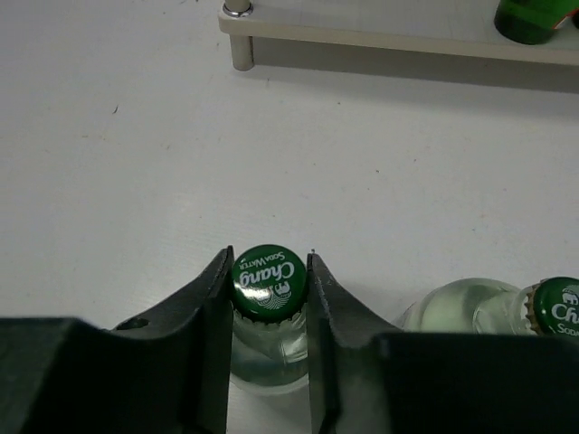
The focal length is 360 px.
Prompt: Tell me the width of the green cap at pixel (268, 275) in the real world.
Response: That'd be about 2.4 cm.

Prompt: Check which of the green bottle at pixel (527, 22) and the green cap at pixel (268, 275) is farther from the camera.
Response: The green bottle is further away.

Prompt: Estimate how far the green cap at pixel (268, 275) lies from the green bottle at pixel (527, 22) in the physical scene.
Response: Somewhere around 36.5 cm.

